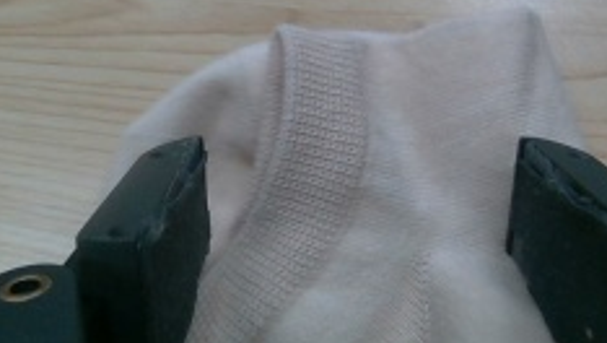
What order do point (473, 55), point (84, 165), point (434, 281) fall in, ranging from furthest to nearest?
point (84, 165), point (473, 55), point (434, 281)

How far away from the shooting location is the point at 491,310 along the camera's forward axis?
0.281 ft

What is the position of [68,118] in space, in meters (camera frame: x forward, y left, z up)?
(0.140, 0.058, 0.013)

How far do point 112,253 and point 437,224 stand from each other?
0.05m

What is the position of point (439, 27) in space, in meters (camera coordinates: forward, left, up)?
(0.124, -0.030, 0.032)

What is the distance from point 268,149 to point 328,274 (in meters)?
0.02

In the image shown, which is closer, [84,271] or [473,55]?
[84,271]

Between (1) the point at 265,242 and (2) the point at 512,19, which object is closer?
(1) the point at 265,242

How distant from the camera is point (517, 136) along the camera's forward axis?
9.9 centimetres

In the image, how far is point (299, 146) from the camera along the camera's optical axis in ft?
0.31

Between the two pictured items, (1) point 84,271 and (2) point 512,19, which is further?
(2) point 512,19

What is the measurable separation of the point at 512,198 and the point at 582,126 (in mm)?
38

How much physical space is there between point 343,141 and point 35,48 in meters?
0.10

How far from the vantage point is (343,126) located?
0.10 meters

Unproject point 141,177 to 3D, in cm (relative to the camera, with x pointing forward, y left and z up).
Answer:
(8.2, 2.3, -0.1)

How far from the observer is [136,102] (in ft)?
0.46

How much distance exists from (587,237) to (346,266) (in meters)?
0.04

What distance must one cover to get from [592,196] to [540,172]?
1.0cm

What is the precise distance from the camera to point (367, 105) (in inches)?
3.95

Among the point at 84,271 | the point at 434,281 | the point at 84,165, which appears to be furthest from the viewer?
the point at 84,165

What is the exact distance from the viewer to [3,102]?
0.14 meters

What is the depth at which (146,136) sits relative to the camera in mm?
109

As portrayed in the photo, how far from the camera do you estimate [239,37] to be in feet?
0.48
